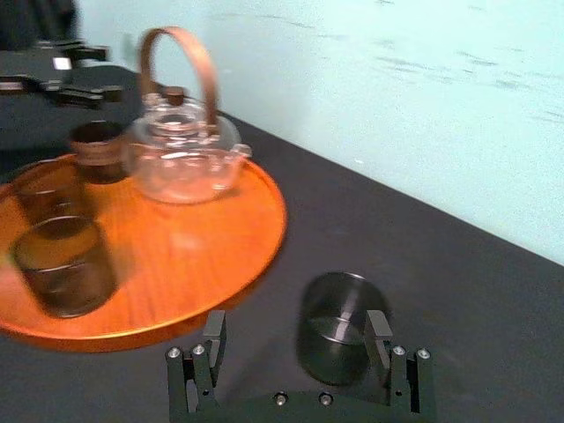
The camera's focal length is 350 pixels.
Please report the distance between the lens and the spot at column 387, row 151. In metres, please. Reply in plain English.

The distance from the camera to the spot at column 387, row 151 is 0.484 metres.

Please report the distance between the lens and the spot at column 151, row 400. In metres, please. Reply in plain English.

The distance from the camera to the spot at column 151, row 400 is 0.245 metres.

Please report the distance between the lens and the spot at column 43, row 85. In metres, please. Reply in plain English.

The distance from the camera to the spot at column 43, row 85 is 0.374 metres.

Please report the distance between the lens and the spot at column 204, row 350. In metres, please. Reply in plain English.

The distance from the camera to the spot at column 204, row 350 is 0.153 metres.

